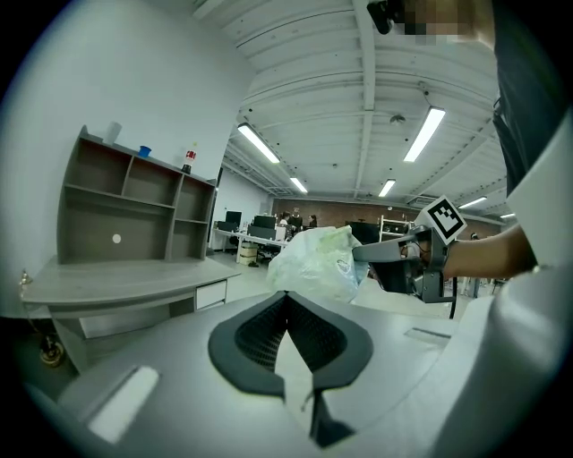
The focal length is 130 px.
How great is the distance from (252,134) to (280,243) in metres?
2.087

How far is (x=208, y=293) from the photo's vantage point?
2.061 feet

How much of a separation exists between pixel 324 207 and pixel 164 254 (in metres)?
4.910

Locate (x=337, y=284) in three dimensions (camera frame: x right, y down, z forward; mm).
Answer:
(68, 78, 167)

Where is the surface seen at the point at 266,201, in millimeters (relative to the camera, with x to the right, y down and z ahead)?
(-830, -1018, 5588)

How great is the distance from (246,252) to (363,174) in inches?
150.37

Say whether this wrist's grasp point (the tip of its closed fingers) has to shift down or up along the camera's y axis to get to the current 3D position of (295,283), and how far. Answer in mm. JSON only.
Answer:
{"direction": "down", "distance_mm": 21}

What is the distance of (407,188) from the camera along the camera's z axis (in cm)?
331.4

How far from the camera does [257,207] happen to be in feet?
17.979

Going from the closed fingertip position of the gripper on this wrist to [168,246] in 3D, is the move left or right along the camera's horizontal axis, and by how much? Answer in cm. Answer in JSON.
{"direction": "left", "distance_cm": 72.0}

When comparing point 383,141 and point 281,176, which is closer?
point 383,141

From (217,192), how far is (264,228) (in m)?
2.111

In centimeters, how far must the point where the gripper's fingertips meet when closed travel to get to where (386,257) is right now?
16.0

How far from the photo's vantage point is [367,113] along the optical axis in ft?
4.253

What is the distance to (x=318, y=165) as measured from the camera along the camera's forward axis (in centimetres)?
339.0

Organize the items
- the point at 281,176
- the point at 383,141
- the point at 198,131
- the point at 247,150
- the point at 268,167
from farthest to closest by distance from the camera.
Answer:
the point at 281,176 > the point at 268,167 > the point at 247,150 > the point at 383,141 > the point at 198,131

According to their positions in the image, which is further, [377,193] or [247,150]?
[377,193]

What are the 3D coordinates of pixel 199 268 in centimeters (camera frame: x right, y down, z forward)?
(-52.5, 26.1, 71.7)

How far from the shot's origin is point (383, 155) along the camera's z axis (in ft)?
7.637

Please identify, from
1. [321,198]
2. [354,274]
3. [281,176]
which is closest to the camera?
[354,274]

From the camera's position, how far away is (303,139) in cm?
248.1

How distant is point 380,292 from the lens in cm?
243.3

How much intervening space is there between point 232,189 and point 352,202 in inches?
169.42

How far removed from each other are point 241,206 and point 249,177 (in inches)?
42.58

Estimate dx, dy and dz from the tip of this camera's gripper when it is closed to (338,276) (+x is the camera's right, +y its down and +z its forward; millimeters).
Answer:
(64, 17, 62)

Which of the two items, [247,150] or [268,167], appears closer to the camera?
[247,150]

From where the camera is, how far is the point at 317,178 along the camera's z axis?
421.8 centimetres
